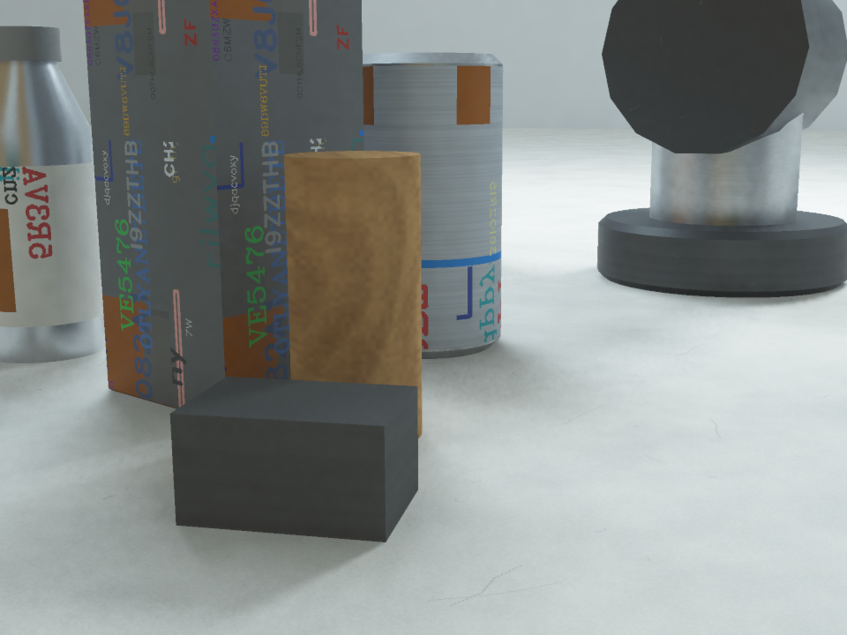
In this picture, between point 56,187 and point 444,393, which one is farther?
point 56,187

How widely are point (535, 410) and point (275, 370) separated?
0.090 m

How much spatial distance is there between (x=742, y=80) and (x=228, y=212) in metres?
0.321

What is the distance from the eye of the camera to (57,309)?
0.445m

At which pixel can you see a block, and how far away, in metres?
(296, 458), 0.266 metres

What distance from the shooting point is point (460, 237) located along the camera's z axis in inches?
17.25

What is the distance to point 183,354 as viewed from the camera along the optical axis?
0.370 metres

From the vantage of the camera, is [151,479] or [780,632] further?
[151,479]

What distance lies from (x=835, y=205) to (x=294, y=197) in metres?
0.837

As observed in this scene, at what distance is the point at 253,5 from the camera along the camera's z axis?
0.347 meters

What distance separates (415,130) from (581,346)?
119 mm

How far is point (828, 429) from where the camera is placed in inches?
13.89

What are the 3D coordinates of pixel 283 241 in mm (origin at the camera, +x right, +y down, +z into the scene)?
(-47, -26, 370)

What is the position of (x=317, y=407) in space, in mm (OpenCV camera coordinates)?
(-27, 23, 276)

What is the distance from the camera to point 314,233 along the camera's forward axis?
1.054 feet

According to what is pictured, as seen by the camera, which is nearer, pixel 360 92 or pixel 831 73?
pixel 360 92

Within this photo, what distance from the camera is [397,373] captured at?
0.332m

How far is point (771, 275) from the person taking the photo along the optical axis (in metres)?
0.573
